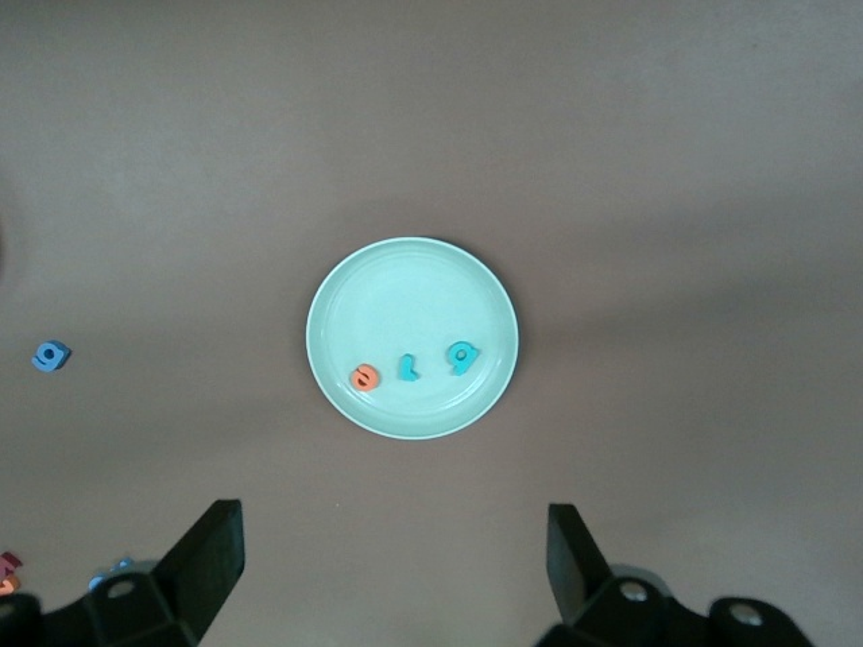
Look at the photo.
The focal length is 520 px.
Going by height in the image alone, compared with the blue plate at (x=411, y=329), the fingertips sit lower.
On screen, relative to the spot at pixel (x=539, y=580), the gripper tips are higher.
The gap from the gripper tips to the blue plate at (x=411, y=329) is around 13.7 inches.
